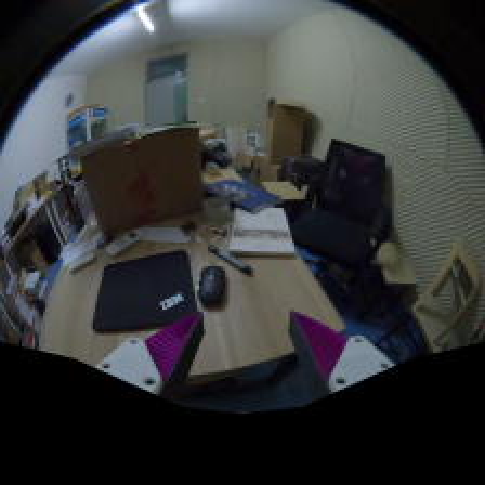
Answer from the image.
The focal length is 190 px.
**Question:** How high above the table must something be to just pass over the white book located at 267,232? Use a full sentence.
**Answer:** The top of the white book located at 267,232 is 0.7 in above the table.

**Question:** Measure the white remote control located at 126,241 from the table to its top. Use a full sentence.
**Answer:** The white remote control located at 126,241 stands 0.8 in high.

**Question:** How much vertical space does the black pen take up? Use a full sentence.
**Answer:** The black pen stands 0.6 in high.

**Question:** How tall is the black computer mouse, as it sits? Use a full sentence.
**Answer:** The black computer mouse stands 1.4 in high.

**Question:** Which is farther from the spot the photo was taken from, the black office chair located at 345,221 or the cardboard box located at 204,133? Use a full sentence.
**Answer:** Between the black office chair located at 345,221 and the cardboard box located at 204,133, the one lying at greater depth is the cardboard box.

